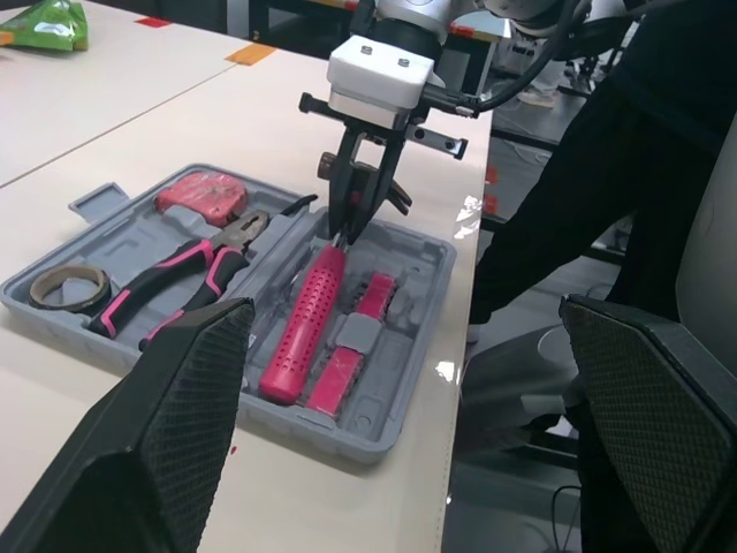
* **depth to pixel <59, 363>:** 25 cm
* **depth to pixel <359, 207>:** 30 cm
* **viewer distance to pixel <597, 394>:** 9 cm
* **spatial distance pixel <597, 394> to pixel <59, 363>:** 27 cm
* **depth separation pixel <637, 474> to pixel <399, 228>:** 30 cm
